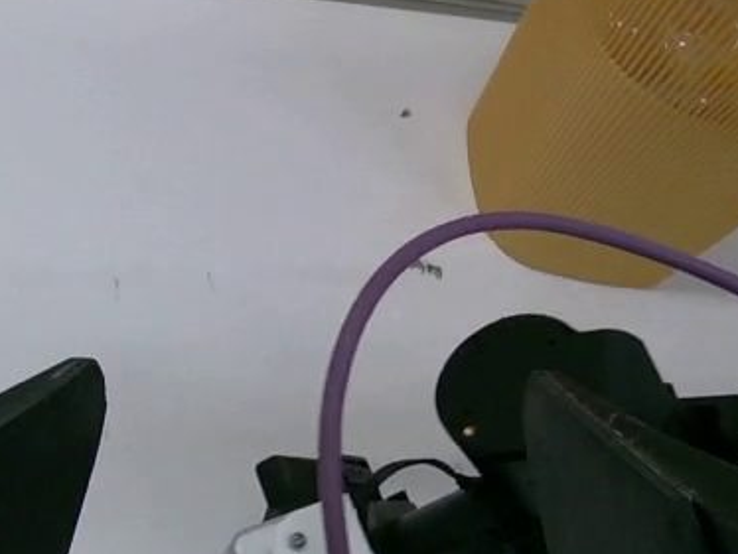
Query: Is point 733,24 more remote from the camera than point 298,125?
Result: no
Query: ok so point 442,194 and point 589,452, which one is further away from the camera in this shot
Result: point 442,194
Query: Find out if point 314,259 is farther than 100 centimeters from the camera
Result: no
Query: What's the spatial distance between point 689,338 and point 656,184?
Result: 18.3 centimeters
